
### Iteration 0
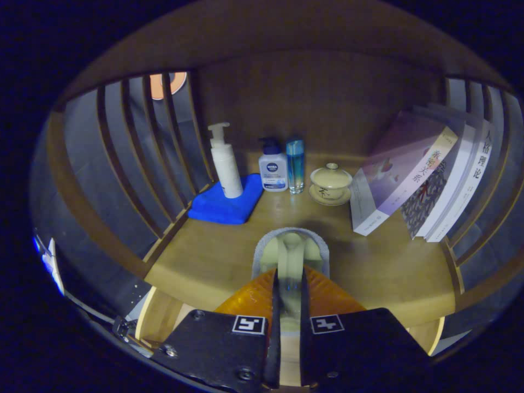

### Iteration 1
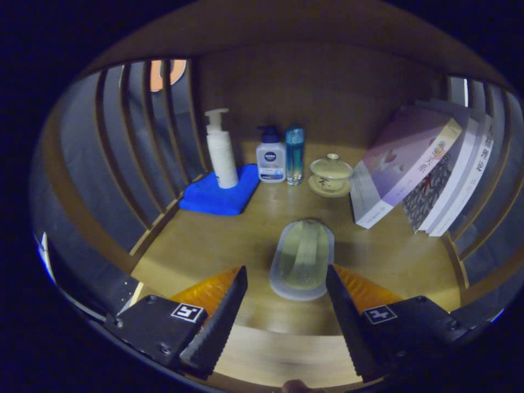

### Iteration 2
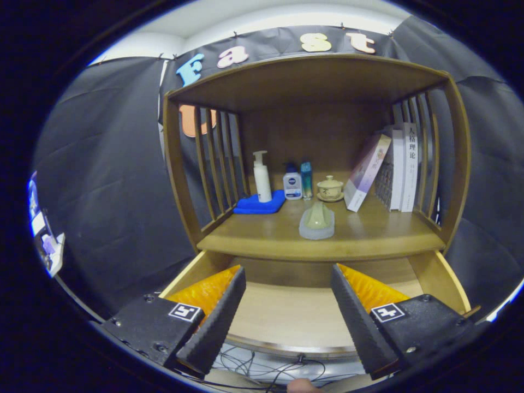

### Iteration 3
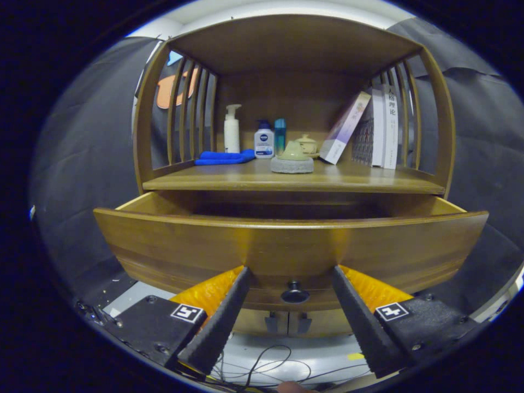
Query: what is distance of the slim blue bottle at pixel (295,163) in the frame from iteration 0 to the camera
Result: 32.8 cm, roughly.
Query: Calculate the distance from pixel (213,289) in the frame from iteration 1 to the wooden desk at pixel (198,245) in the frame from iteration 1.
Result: Around 16.1 cm, point to point.
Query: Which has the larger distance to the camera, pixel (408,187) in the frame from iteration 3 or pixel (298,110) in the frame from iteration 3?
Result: That's pixel (298,110) in the frame from iteration 3.
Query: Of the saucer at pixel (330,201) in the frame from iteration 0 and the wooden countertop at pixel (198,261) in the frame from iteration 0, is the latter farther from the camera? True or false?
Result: False
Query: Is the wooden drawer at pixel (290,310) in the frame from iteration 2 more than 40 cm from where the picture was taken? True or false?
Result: False
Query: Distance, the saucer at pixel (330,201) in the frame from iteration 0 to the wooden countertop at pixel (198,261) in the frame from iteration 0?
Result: Straight line: 26.9 cm.
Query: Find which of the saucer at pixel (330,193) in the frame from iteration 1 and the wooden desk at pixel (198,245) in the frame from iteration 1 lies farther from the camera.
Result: That's the saucer.
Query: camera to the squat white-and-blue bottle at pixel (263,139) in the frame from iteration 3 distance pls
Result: Somewhere near 49.9 cm.
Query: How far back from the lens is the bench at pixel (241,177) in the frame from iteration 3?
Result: I'd estimate 26.2 cm.
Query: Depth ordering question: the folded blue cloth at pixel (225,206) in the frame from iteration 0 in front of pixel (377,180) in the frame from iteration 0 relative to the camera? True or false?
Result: False
